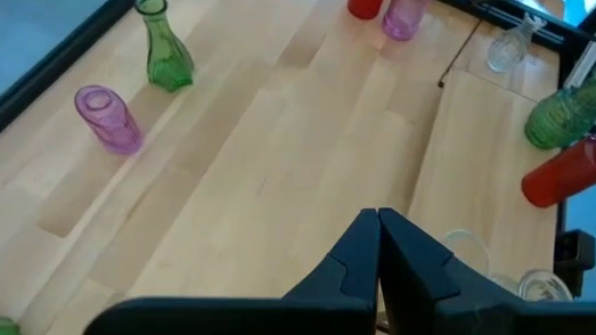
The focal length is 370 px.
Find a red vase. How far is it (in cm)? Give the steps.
Pixel: (589, 162)
Opposite edges: (567, 149), (585, 187)
Apparent size = √((585 − 567)² + (187 − 149)²) = 42 px
Physical size ≈ 4.9 cm
Depth = focal length × physical size ÷ apparent size = 370 × 4.9 ÷ 42 = 43.2 cm
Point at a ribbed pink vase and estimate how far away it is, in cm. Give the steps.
Pixel: (103, 109)
Opposite edges: (85, 86), (135, 151)
Apparent size = √((135 − 85)² + (151 − 86)²) = 82 px
Physical size ≈ 9.2 cm
Depth = focal length × physical size ÷ apparent size = 370 × 9.2 ÷ 82 = 41.5 cm
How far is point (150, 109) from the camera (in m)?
0.500
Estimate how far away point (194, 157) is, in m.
0.482
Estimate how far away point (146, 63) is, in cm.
53.2
